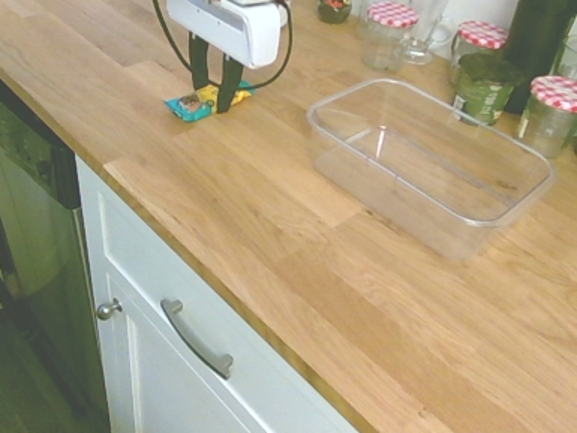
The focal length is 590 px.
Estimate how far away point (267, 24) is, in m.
0.699
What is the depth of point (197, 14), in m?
0.774
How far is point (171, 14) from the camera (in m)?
0.821
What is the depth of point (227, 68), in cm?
77.1
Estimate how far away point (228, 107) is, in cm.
81.1
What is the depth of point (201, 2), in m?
0.763
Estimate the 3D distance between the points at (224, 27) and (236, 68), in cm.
5.5
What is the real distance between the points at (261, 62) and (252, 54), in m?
0.016
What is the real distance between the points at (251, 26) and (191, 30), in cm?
15.0
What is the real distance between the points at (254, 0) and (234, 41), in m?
0.068
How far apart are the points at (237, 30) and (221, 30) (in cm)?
3.4
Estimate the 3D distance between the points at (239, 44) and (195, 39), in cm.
10.7
